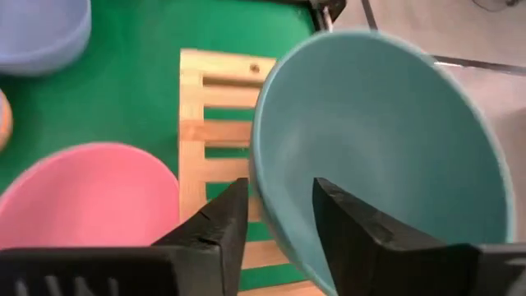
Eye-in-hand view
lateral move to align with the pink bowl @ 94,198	left 19 cm
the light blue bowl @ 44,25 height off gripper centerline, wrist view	up 8 cm
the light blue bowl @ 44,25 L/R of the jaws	left
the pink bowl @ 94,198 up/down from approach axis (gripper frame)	down 9 cm
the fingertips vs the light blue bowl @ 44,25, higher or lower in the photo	lower
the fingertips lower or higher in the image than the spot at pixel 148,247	higher
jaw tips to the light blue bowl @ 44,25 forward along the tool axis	28 cm
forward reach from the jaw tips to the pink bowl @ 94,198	15 cm
